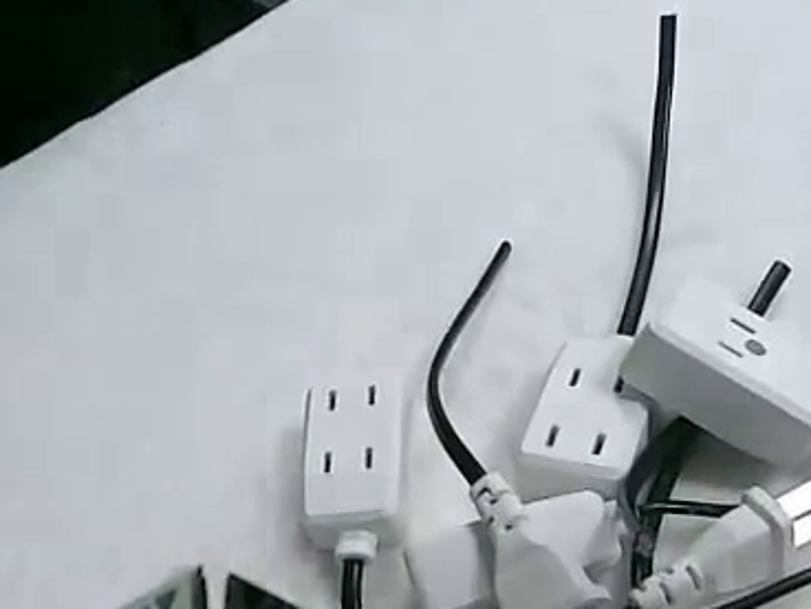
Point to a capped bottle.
This photo doesn't show any capped bottle.
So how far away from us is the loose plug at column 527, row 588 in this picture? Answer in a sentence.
From where the picture was taken, the loose plug at column 527, row 588 is about 22.6 cm away.
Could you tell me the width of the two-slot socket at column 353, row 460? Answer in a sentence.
A gripper closing on the two-slot socket at column 353, row 460 needs an opening of about 2.7 cm.
